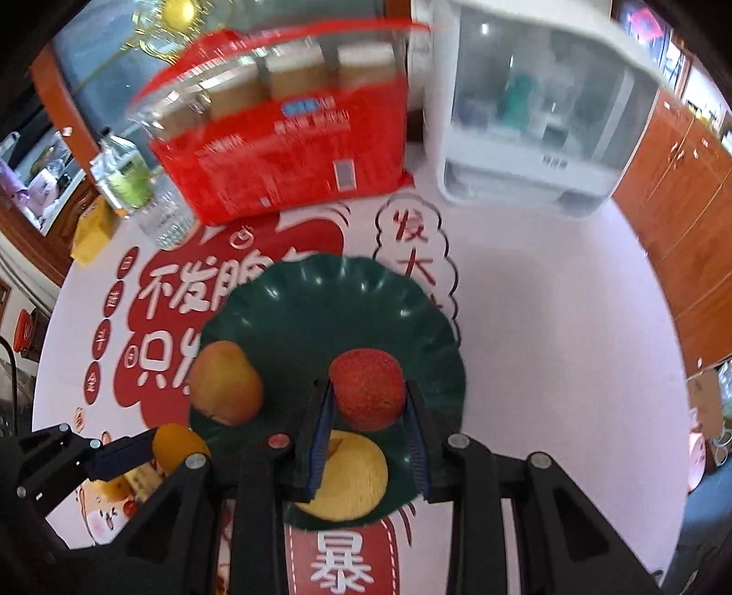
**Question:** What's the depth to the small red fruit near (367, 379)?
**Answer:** approximately 10.6 centimetres

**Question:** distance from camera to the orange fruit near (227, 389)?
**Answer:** approximately 17.4 centimetres

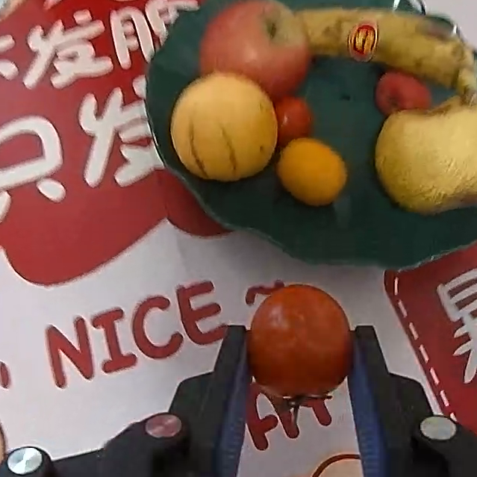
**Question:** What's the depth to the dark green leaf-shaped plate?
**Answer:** approximately 24.1 centimetres

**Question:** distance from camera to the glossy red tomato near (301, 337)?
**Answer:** approximately 11.1 centimetres

